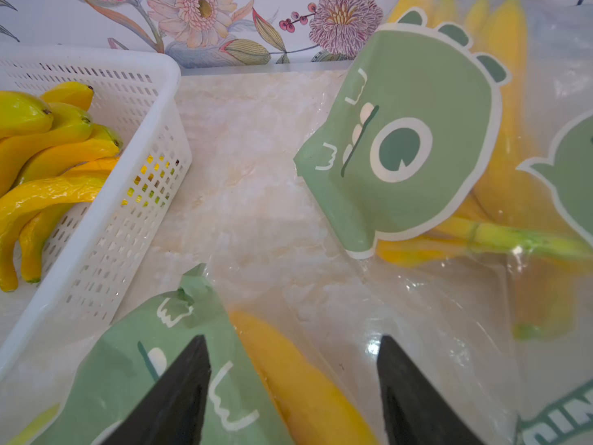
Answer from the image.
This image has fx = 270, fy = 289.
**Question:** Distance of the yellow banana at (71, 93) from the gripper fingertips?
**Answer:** ~34.4 cm

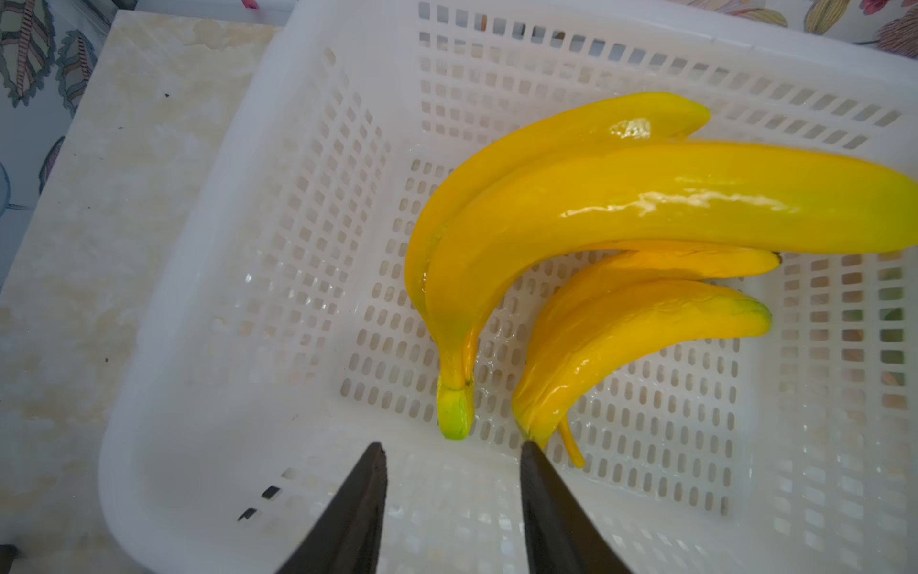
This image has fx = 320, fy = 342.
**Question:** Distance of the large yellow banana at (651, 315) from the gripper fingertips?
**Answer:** ~12.4 cm

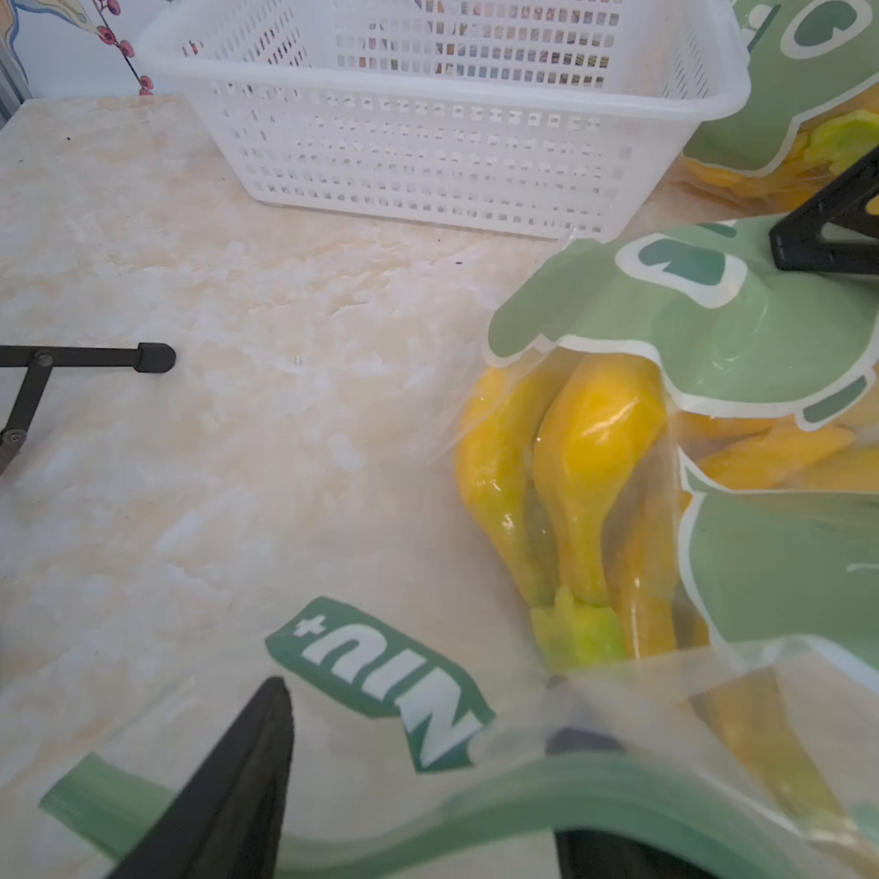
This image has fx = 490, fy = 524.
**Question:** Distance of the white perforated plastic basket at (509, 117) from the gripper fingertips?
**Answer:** ~26.5 cm

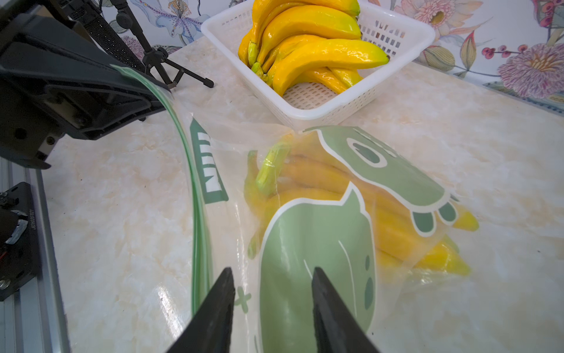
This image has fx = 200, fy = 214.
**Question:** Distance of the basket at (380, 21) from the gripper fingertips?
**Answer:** ~40.8 cm

